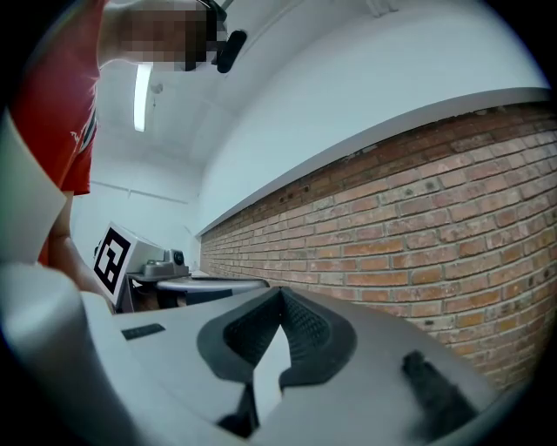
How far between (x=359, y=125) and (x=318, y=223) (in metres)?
0.46

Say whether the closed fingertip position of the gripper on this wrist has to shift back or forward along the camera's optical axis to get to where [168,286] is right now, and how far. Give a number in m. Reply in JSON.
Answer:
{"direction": "back", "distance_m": 0.025}

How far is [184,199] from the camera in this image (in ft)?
8.11

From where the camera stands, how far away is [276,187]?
2.656ft

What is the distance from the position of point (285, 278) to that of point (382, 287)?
496mm

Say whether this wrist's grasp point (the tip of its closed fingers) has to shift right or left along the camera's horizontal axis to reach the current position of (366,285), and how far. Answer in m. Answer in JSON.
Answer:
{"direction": "right", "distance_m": 0.337}

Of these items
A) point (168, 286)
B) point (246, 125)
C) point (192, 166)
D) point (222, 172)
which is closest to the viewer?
point (168, 286)

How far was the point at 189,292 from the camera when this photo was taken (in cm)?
8.8

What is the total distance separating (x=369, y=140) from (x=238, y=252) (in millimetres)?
1238

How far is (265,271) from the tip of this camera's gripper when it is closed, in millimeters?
813

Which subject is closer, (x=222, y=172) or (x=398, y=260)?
(x=398, y=260)

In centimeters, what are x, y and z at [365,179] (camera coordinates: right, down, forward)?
(36.3, -19.1, 49.0)

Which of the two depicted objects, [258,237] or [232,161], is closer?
[258,237]

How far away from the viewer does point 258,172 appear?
862mm

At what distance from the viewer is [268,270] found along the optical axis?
2.755ft

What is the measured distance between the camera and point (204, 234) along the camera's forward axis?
2307 millimetres

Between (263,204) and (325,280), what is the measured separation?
0.69 metres

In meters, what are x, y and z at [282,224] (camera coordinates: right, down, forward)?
(0.011, 0.003, 0.816)

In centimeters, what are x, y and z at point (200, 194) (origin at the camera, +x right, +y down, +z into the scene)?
(-169.5, -61.6, 250.8)

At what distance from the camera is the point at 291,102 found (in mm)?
734

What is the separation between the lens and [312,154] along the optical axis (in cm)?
54.5

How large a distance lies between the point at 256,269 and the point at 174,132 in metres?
2.99

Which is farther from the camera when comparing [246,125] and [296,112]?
[246,125]

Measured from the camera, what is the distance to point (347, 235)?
0.52 metres

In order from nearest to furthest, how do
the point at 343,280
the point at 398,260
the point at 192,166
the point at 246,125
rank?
the point at 398,260 < the point at 343,280 < the point at 246,125 < the point at 192,166

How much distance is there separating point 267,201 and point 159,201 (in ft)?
8.59

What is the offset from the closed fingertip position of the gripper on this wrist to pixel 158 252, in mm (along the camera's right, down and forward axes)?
(-138, -19, 16)
